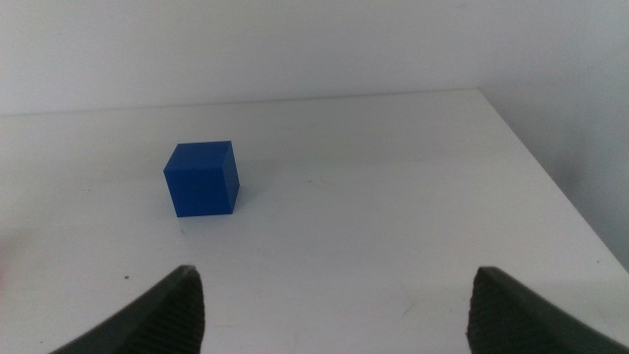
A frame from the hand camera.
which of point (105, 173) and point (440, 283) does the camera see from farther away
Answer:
Point (105, 173), I'd say.
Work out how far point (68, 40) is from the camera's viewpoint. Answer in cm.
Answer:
I'd say 61.3cm.
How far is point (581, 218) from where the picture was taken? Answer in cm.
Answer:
About 37.8cm.
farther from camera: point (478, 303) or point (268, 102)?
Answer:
Point (268, 102) is further away.
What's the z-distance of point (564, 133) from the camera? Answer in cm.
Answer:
It's about 66.6cm away.
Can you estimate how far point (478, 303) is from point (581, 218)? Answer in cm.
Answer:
~32.3cm
